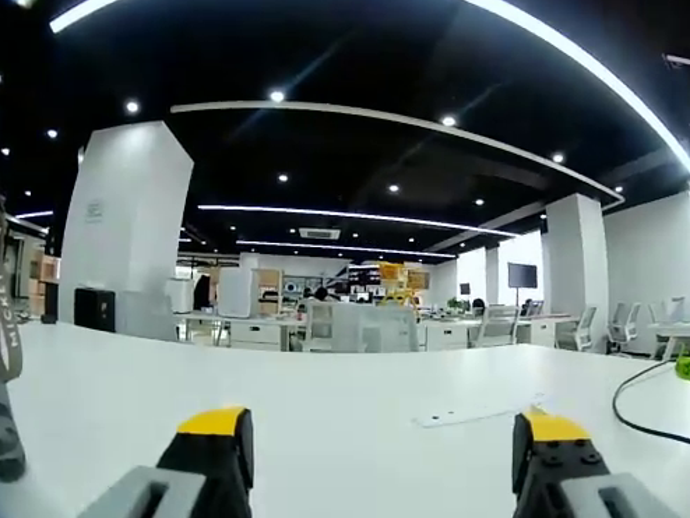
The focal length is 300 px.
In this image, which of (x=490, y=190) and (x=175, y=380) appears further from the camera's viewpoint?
(x=490, y=190)

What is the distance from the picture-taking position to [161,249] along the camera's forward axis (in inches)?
102.95

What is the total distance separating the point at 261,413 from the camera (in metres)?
0.39

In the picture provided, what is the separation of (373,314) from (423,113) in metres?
2.36

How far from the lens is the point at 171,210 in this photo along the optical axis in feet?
9.13

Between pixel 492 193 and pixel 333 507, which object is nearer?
pixel 333 507

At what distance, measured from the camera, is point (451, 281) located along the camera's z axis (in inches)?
221.72

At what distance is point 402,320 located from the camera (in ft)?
4.92

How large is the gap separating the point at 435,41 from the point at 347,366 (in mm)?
2430

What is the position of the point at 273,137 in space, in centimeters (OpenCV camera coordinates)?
(-92.0, -150.5, 336.9)

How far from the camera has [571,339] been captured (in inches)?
102.47

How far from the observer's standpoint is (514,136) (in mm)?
2827

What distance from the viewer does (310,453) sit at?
0.28 metres

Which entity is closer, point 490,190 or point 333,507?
point 333,507

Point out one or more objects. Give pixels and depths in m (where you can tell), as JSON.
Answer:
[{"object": "white table", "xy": [327, 388], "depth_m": 0.547}, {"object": "white pillar", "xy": [125, 231]}, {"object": "flat white strip", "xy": [481, 415], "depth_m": 0.374}, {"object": "black cable", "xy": [665, 433]}]

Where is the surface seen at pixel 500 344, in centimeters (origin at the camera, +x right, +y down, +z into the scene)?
(147.5, 81.1, 243.9)

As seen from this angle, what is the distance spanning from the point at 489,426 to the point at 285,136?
361.1cm

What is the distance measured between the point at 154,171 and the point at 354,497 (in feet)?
9.82
